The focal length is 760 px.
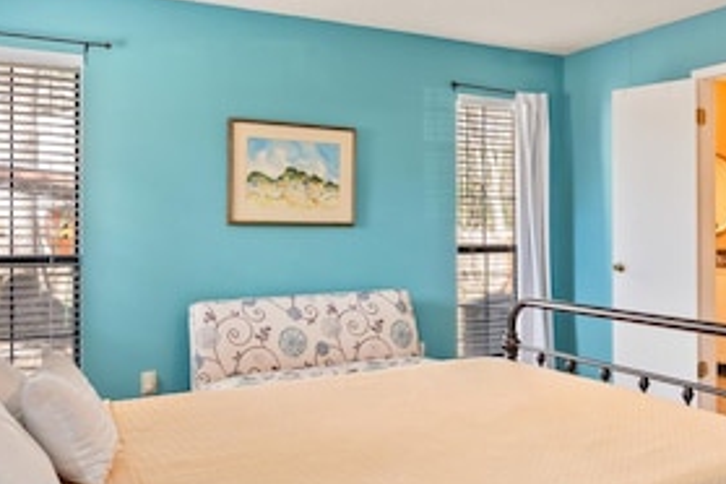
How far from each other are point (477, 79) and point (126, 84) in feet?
6.99

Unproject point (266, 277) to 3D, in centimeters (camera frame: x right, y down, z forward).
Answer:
(-50, 20, 459)

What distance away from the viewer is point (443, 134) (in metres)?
4.99

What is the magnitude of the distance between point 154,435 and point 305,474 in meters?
0.57

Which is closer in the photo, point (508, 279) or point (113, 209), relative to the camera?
point (113, 209)

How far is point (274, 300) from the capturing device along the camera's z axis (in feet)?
14.6

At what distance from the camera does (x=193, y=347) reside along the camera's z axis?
4.23m

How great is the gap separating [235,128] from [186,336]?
117 cm

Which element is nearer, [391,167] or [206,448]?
[206,448]

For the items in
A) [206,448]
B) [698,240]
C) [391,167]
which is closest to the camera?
[206,448]

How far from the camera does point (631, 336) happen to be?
4588 millimetres

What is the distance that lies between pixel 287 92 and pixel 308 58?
0.80ft

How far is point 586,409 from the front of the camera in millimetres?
2078

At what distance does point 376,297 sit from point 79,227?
1.57m

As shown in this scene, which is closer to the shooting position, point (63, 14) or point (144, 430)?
point (144, 430)

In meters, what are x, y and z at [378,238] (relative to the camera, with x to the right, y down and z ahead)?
(0.13, -0.02, 4.83)

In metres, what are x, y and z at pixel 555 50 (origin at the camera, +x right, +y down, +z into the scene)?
(1.37, -1.36, 5.25)

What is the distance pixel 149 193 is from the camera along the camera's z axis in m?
4.36

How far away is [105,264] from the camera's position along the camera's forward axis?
428cm

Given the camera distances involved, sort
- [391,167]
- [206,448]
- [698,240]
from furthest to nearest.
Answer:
[391,167] → [698,240] → [206,448]

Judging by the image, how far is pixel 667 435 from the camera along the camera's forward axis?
1764 mm

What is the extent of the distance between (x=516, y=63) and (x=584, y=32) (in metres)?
0.63

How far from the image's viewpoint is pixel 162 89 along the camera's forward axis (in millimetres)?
4376
